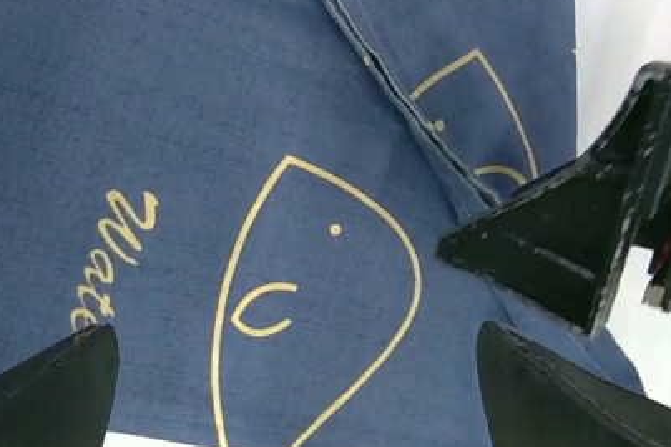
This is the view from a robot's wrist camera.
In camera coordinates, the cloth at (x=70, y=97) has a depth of 0.293m.
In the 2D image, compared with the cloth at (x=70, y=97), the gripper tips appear lower.
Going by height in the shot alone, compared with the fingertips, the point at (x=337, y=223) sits higher.
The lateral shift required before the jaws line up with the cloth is 0.102m left.
